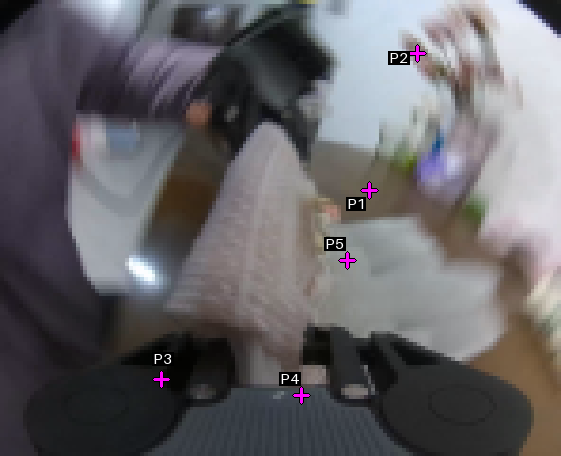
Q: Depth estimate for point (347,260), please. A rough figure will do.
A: 29 cm.
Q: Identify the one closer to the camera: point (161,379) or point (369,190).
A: Point (161,379).
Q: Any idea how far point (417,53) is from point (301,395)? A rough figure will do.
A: 94 cm.
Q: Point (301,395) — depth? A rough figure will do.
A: 6 cm.
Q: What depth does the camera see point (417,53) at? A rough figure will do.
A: 57 cm.
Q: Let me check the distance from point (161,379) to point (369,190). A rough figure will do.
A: 47 cm.
